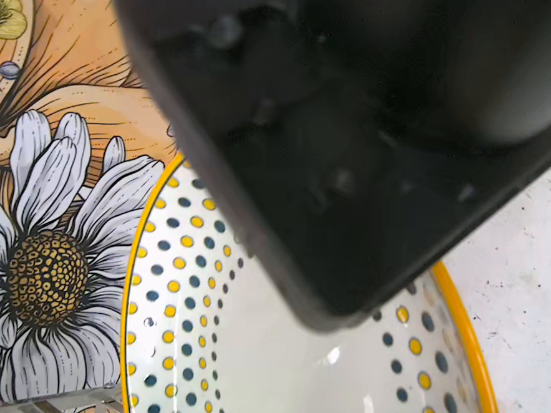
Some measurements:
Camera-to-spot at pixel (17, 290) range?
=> 49.9 cm.
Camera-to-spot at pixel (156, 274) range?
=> 23.0 cm.
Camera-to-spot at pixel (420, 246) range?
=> 6.2 cm.
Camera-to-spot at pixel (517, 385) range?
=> 27.1 cm.
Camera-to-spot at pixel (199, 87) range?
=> 7.0 cm.
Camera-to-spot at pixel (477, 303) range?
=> 30.1 cm.
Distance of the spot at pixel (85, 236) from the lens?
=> 52.9 cm.
